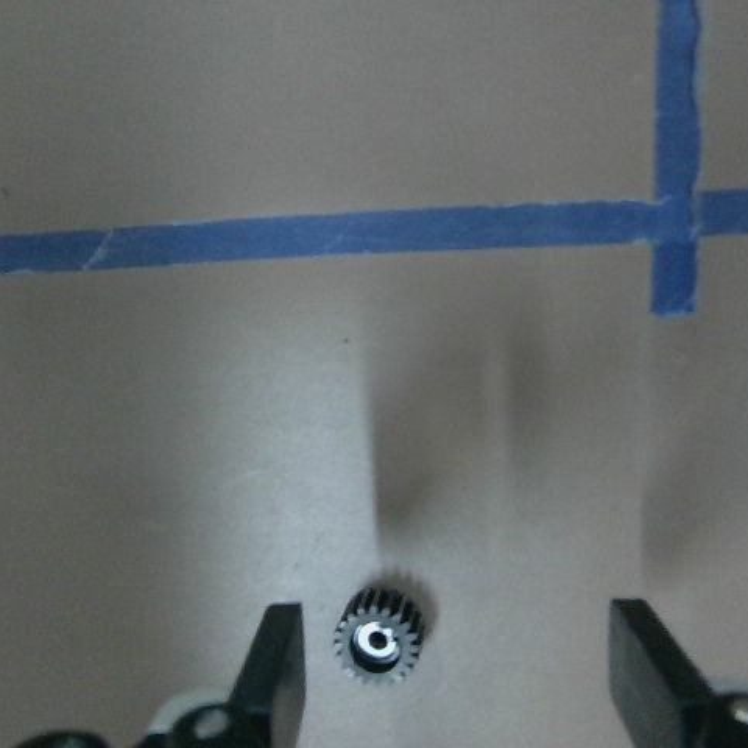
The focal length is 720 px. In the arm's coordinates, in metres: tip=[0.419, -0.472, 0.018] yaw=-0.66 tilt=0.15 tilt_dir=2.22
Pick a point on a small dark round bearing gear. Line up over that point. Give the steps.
Small dark round bearing gear: at (382, 627)
Spot straight below the gripper: (461, 593)
Offset right in the picture ≈ -0.019 m
Offset up in the picture ≈ -0.008 m
Picture right, in the arm's axes = (cos(yaw), sin(yaw)) = (cos(-0.66), sin(-0.66)) = (0.790, -0.613)
Picture up, in the arm's axes = (-sin(yaw), cos(yaw)) = (0.613, 0.790)
Move = offset right * picture right + offset up * picture up = -0.019 * (0.790, -0.613) + (-0.008) * (0.613, 0.790) = (-0.020, 0.005) m
Goal = tip + move = (0.419, -0.472) + (-0.020, 0.005) = (0.399, -0.467) m
Distance to move = sqrt((-0.020)^2 + 0.005^2) = 0.021 m
Lined up before the move (within 0.02 m)? 0.021 >= 0.02, so no
